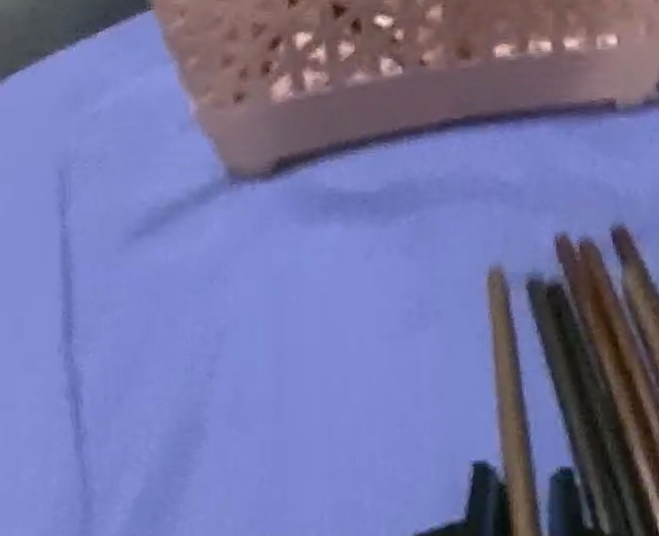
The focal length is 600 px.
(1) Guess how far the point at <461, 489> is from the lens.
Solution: about 12.1 cm
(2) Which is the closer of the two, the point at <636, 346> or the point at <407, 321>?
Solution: the point at <636, 346>
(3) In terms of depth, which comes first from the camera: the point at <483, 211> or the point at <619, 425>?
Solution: the point at <619, 425>
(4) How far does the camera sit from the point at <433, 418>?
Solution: about 13.3 cm
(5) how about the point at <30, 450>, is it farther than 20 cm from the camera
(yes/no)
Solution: no
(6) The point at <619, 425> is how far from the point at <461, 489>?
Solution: about 3.8 cm
